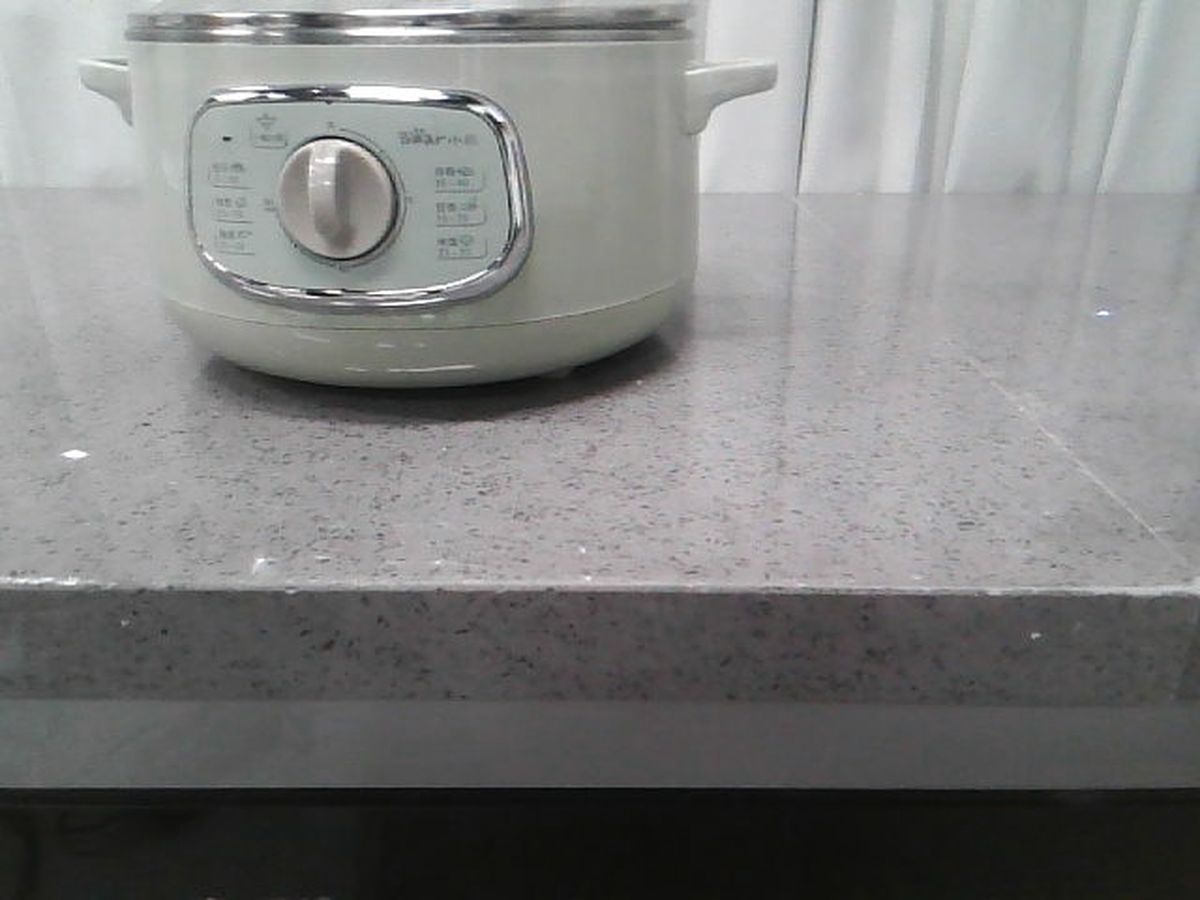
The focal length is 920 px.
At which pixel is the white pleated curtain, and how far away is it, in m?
(867, 96), 0.811 m
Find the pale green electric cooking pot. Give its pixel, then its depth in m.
(329, 214), 0.296 m
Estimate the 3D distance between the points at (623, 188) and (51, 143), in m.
0.72
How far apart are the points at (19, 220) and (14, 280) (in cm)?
5.8
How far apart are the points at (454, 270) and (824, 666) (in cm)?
17.6
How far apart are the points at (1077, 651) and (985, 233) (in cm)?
67.3
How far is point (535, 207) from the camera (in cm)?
32.8
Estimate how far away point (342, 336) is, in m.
0.33
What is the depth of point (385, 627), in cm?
25.7
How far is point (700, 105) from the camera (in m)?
0.38
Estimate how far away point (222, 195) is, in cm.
32.0
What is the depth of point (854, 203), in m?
0.84
